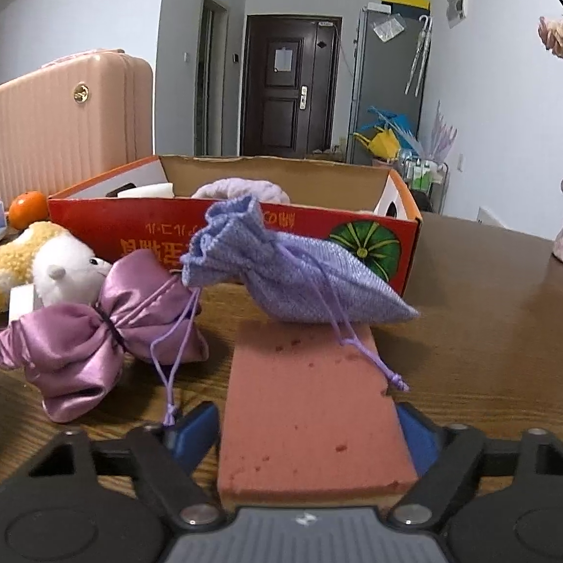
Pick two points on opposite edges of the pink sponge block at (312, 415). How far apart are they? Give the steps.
Actual size ≈ 6.7 cm
Opposite edges: (224, 415), (396, 415)
Size in the image = 396 - 224 = 172 px
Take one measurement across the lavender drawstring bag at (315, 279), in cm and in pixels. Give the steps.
Actual size ≈ 4.3 cm
Opposite edges: (295, 322), (333, 242)
Size in the image = √((333 - 295)² + (322 - 242)²) = 89 px
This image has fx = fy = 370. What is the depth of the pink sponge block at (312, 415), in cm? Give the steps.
Distance from the camera = focal length × actual size / size in the image = 370 × 6.7 / 172 = 14.4 cm
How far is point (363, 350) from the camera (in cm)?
16.7
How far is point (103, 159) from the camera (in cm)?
40.0
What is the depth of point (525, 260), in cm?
40.7
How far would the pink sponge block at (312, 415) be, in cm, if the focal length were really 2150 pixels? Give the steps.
Distance from the camera = focal length × actual size / size in the image = 2150 × 6.7 / 172 = 83.8 cm
